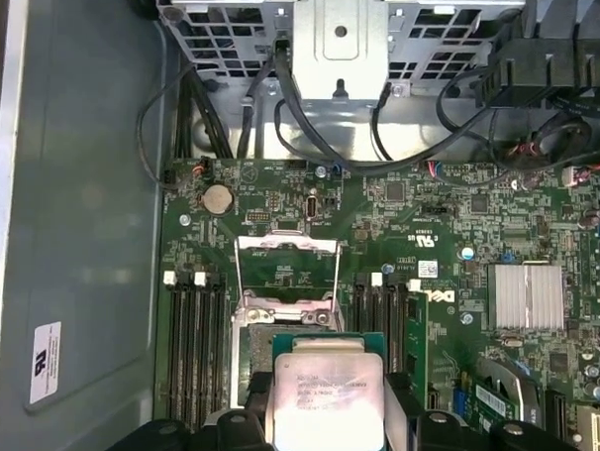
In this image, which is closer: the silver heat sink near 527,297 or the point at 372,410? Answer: the point at 372,410
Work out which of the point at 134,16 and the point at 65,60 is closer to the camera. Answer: the point at 65,60
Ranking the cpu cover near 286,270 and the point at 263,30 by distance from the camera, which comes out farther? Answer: the cpu cover near 286,270
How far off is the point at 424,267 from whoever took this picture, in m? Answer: 0.267 m
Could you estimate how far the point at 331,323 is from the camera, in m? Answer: 0.260 m
